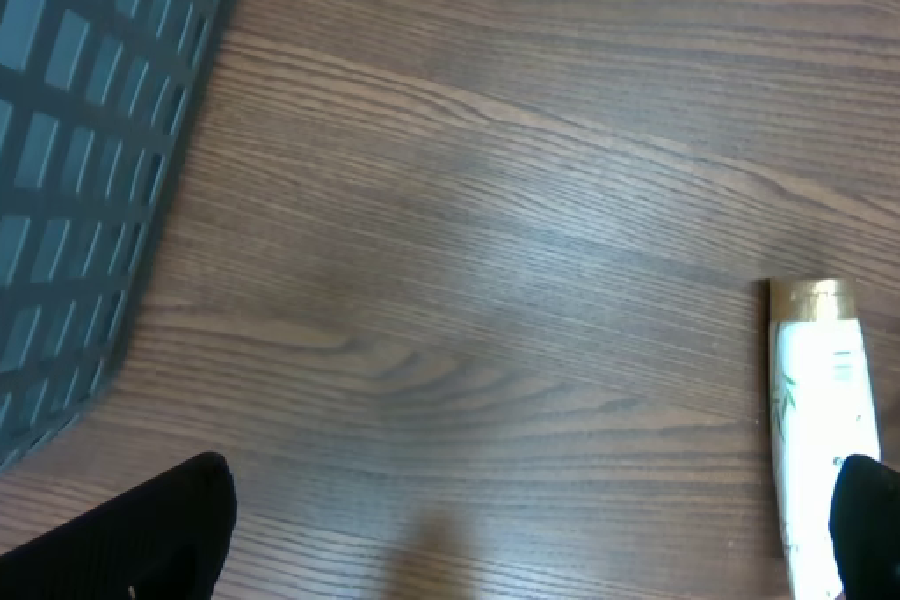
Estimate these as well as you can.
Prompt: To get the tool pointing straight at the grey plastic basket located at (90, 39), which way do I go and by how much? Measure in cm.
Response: left: 15.4cm, then up: 6.2cm

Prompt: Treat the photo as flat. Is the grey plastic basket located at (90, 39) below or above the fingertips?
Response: above

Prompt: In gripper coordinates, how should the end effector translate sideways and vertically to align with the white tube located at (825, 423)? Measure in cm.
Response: right: 17.6cm, then down: 14.5cm

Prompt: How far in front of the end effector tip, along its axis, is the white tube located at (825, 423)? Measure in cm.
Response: 19.1cm

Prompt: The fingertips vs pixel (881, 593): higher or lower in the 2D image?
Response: higher

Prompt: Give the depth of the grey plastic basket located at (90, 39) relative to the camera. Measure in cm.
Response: 20.2cm

